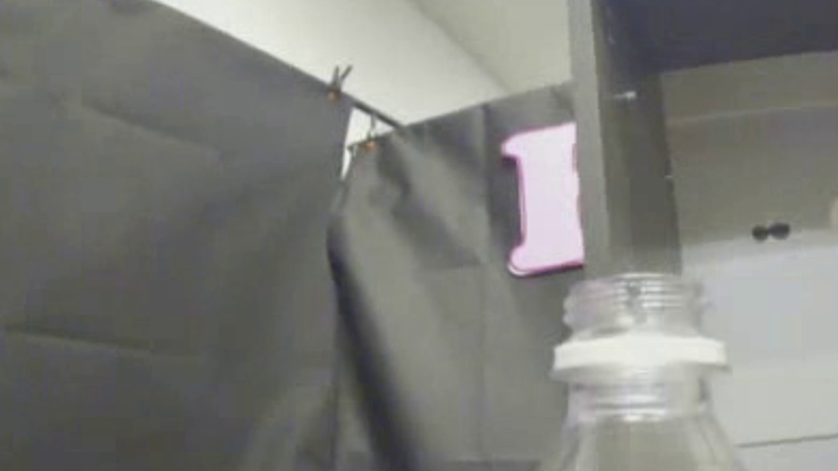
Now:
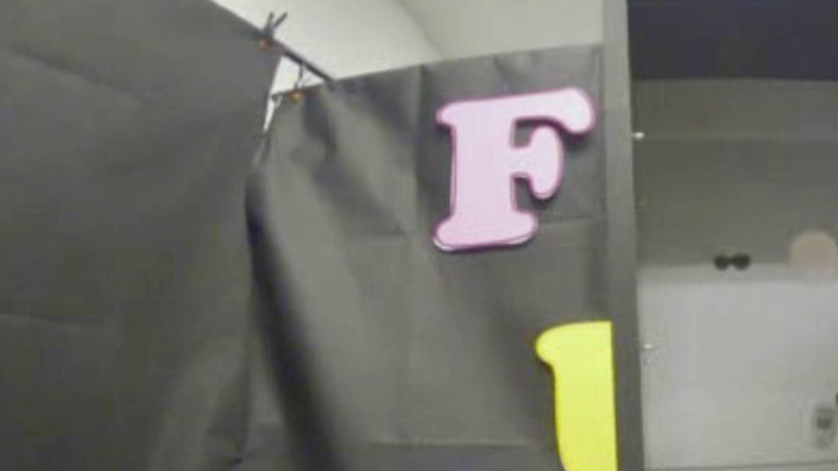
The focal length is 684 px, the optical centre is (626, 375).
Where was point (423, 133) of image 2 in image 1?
[491, 167]
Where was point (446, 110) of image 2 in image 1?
[510, 142]
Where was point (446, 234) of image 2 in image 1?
[519, 260]
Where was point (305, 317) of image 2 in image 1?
[387, 343]
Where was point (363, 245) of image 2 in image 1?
[440, 276]
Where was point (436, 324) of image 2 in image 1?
[512, 347]
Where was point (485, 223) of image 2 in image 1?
[554, 246]
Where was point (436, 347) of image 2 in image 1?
[515, 365]
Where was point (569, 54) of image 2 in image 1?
hidden
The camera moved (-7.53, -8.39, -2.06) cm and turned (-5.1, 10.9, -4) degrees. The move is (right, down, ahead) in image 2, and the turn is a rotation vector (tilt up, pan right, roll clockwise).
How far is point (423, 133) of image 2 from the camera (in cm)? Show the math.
In image 1: (491, 167)
Lens distortion: too large to triangulate
Depth ~ 113.9 cm
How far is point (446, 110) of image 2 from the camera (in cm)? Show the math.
In image 1: (510, 142)
Lens distortion: too large to triangulate
Depth ~ 113.5 cm
